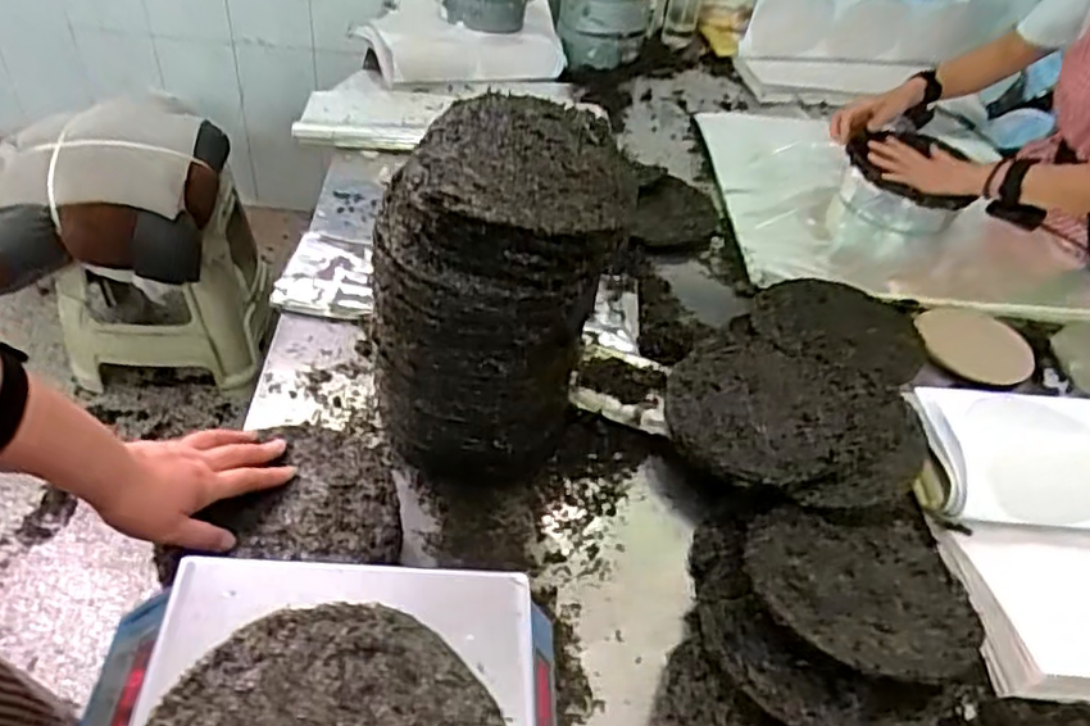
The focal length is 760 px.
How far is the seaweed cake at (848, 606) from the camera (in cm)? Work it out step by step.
Edge pixels: (746, 575), (977, 615)
True size ≈ 20.7 cm
Size in pixels = sqrt((977 - 746)^2 + (615 - 575)^2) = 234 px
Depth = focal length * true size / size in pixels = 760 * 20.7 / 234 = 67.2 cm
